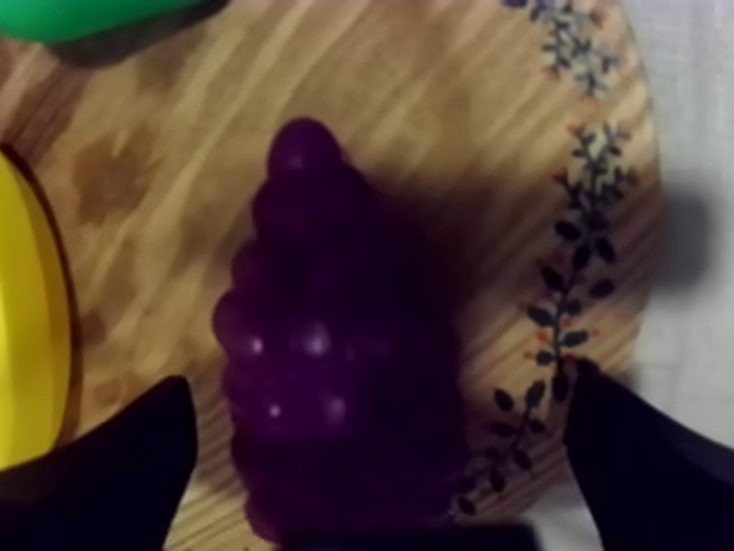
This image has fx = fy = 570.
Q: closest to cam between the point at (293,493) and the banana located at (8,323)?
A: point at (293,493)
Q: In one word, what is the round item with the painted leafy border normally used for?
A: Serving
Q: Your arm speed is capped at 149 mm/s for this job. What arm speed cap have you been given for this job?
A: 149 mm/s
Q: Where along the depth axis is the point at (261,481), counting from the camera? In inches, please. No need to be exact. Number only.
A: 5
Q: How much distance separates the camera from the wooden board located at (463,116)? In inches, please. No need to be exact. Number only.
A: 6
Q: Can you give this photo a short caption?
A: Purple grape bunch on a decorated board
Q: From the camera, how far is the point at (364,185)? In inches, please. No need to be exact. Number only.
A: 5
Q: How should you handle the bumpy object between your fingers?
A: Close on its sides gently and evenly, since its rounded bumps look smooth and could slip.
